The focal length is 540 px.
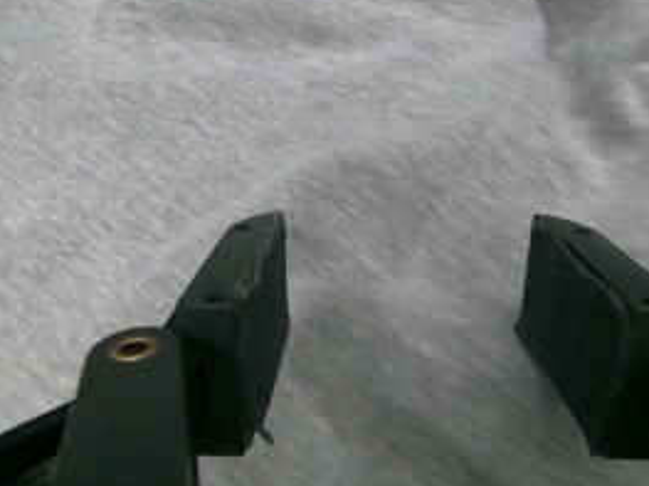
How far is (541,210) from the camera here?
0.120m

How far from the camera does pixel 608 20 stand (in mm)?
127

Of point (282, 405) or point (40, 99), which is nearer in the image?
point (282, 405)

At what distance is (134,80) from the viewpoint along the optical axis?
0.157 m

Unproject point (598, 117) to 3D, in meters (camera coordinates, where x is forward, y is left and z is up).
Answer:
(0.126, -0.067, 0.031)

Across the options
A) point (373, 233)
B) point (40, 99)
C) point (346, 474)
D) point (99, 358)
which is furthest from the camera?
point (40, 99)

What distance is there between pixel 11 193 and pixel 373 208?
9.5 cm

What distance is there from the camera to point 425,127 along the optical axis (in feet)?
0.439

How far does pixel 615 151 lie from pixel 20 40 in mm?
175

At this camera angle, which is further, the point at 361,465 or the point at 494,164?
the point at 494,164

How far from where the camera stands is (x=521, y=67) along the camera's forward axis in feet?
0.446

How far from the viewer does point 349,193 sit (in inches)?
5.07

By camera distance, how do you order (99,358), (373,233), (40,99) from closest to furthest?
(99,358)
(373,233)
(40,99)

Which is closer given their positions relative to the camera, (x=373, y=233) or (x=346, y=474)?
(x=346, y=474)

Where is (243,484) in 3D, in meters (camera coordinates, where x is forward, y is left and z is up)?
(0.103, 0.015, -0.046)

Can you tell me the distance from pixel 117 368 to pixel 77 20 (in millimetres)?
145

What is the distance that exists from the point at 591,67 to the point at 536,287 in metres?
0.071

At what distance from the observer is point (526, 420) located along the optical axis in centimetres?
10.0

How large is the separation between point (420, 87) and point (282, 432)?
0.092 metres

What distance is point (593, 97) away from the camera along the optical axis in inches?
5.01

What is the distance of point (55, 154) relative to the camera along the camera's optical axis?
149 mm

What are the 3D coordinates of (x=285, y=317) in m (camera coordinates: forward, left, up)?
(0.115, 0.008, -0.016)

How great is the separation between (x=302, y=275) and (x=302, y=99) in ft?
0.172
